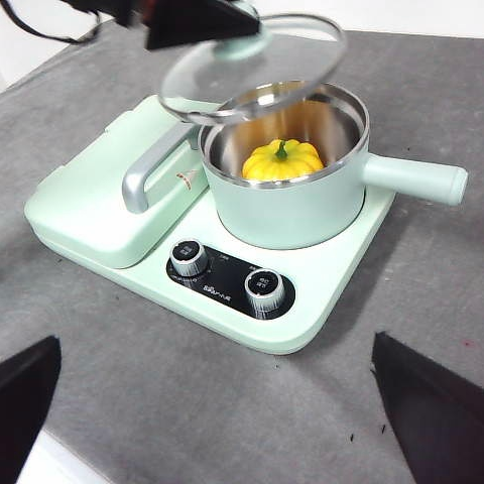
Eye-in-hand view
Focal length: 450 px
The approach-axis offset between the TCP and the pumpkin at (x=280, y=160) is 34 centimetres.
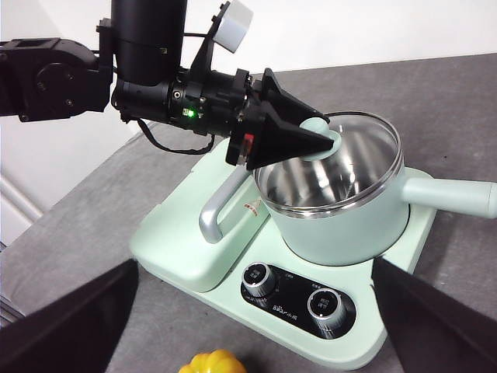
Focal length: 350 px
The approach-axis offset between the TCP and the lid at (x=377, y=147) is 26 centimetres.
